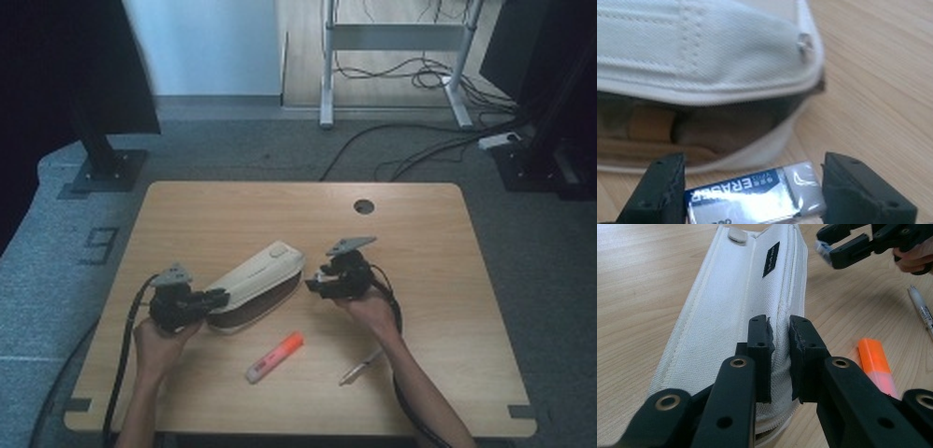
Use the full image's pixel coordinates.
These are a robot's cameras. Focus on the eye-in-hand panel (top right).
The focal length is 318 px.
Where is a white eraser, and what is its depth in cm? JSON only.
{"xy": [749, 202], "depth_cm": 8.8}
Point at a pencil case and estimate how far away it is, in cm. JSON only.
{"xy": [629, 50], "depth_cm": 12.2}
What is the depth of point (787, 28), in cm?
11.9
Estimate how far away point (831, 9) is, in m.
0.224
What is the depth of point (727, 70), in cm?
11.9
